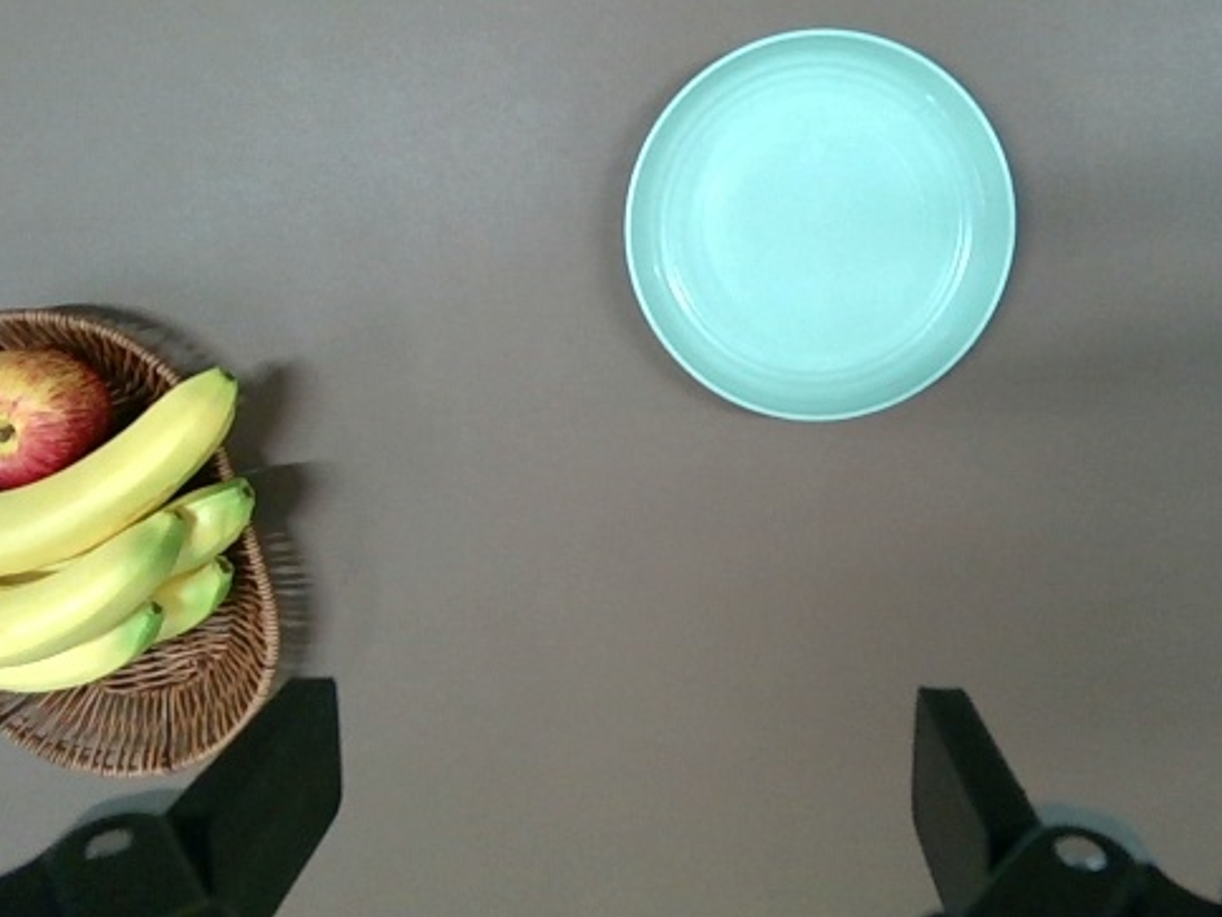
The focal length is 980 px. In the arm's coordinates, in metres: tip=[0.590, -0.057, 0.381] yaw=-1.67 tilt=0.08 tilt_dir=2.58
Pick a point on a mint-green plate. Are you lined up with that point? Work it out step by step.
Mint-green plate: pixel (819, 203)
Spot straight below the gripper: (695, 380)
Error right in the picture: about 0.067 m
Error up in the picture: about 0.091 m
Picture right, in the arm's axes = (cos(yaw), sin(yaw)) = (cos(-1.67), sin(-1.67)) = (-0.099, -0.995)
Picture up, in the arm's axes = (-sin(yaw), cos(yaw)) = (0.995, -0.099)
Move = error right * picture right + error up * picture up = 0.067 * (-0.099, -0.995) + 0.091 * (0.995, -0.099) = (0.084, -0.076) m
Target = tip + move = (0.590, -0.057) + (0.084, -0.076) = (0.674, -0.133) m
Distance to move = sqrt(0.084^2 + (-0.076)^2) = 0.113 m
Lined up (within 0.02 m)? 0.113 >= 0.02, so no
